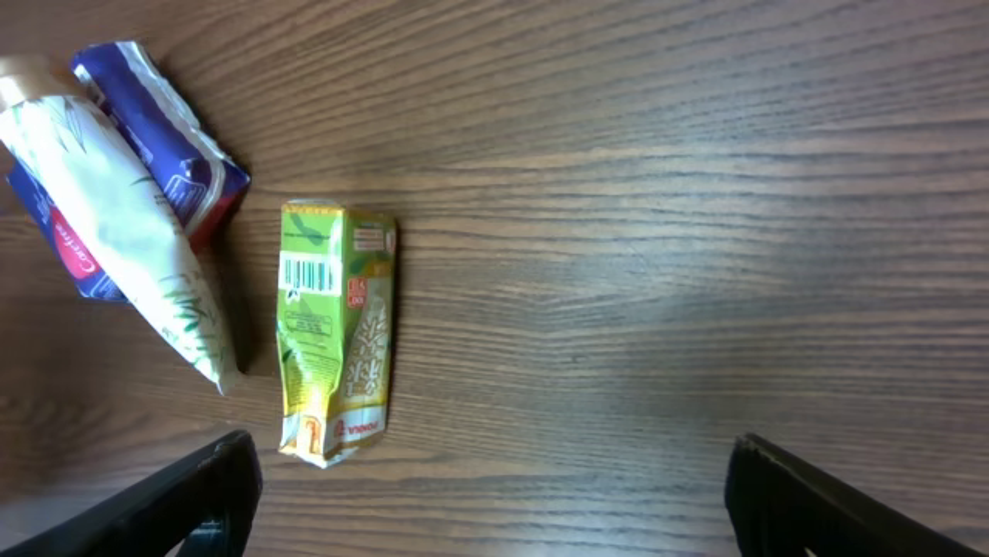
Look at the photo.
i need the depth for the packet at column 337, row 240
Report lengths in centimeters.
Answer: about 24.4 cm
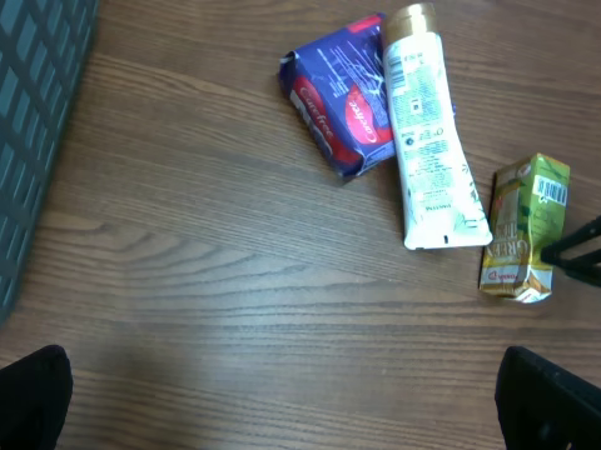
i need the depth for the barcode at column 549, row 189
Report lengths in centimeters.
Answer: about 37.4 cm
